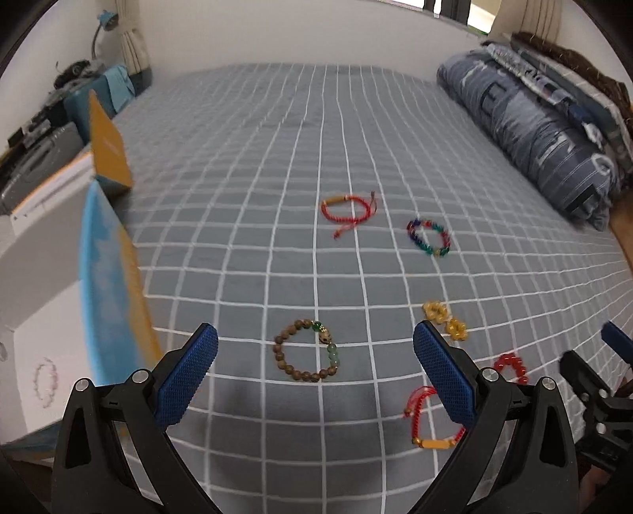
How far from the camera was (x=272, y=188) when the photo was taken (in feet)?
1.15

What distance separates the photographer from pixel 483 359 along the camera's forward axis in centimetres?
20.3

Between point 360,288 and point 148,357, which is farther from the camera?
point 360,288

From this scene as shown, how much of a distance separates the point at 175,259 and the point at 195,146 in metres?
0.32

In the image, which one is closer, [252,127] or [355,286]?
[355,286]

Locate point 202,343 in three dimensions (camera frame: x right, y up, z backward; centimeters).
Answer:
(-4.9, -3.6, -9.4)

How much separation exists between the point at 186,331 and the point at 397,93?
95.8 cm

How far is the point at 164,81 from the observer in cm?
75.6

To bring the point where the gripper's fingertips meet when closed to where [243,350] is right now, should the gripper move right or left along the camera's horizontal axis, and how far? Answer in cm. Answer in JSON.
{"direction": "left", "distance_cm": 6.5}

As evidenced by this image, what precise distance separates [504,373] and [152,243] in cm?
46.4

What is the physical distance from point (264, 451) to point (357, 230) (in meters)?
0.26

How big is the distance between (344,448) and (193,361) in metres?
0.15

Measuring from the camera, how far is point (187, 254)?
0.861 feet

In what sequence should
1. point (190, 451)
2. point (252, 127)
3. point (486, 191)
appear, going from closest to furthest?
1. point (190, 451)
2. point (486, 191)
3. point (252, 127)

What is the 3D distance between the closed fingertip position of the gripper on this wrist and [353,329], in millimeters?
105

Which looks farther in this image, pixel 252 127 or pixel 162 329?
pixel 252 127

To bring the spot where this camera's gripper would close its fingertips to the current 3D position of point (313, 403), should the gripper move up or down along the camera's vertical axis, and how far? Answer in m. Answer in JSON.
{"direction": "down", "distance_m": 0.086}

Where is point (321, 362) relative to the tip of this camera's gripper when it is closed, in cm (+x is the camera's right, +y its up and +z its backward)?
(0.6, -5.6, -7.3)

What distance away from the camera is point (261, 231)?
292mm

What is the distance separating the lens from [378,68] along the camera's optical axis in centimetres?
80.5

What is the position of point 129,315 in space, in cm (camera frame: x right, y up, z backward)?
(-16.0, -4.8, -16.2)

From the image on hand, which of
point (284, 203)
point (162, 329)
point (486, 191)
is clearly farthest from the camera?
point (486, 191)

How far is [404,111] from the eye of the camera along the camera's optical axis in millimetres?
650

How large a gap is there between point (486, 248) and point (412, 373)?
0.758ft

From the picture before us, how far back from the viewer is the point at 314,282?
251 mm

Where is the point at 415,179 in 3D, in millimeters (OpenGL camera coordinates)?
(181, 145, -396)

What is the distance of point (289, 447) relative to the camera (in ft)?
0.51
